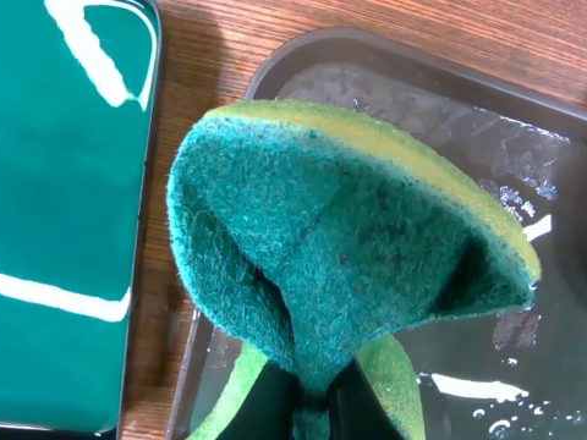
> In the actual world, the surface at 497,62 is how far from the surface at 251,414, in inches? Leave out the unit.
8.4
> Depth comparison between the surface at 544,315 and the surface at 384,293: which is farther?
surface at 544,315
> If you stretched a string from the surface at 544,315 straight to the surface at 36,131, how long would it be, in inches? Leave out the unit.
12.4
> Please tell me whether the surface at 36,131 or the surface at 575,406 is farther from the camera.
surface at 575,406
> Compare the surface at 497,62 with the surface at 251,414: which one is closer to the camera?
surface at 251,414
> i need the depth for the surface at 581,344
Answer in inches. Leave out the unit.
10.3
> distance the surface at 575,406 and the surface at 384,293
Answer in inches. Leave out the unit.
12.2
